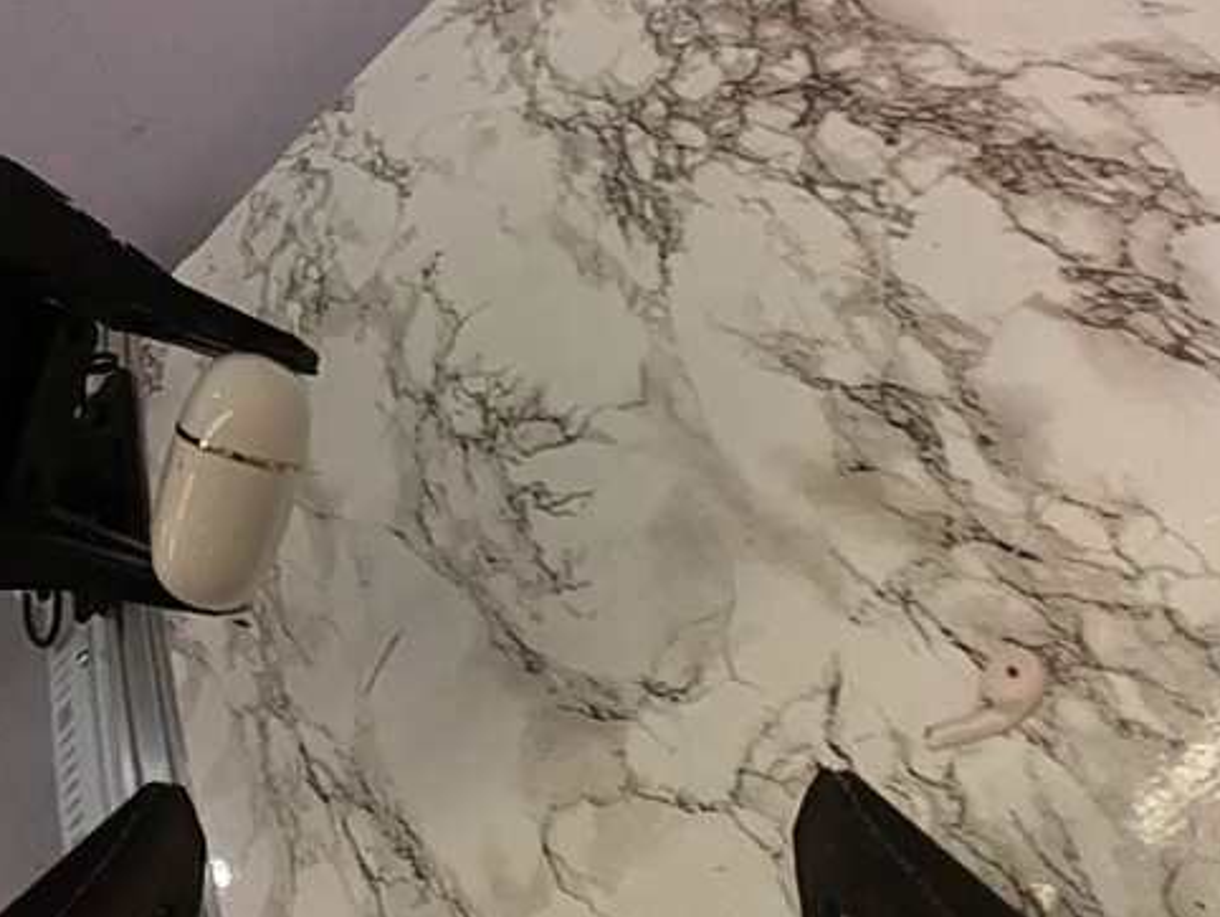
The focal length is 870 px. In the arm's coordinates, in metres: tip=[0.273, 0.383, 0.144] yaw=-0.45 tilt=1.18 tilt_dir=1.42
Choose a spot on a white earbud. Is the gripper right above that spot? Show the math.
White earbud: pixel (1013, 677)
Where the gripper would land: (826, 863)
Error right in the picture ≈ 0.055 m
Error up in the picture ≈ 0.035 m
Picture right, in the arm's axes = (cos(yaw), sin(yaw)) = (cos(-0.45), sin(-0.45)) = (0.900, -0.435)
Picture up, in the arm's axes = (-sin(yaw), cos(yaw)) = (0.435, 0.900)
Move = error right · picture right + error up · picture up = 0.055 · (0.900, -0.435) + 0.035 · (0.435, 0.900) = (0.065, 0.008) m
New position = tip + move = (0.273, 0.383) + (0.065, 0.008) = (0.338, 0.391) m
Distance to move = √(0.065² + 0.008²) = 0.065 m
Lined up (within 0.02 m)? 0.065 ≥ 0.02, so no
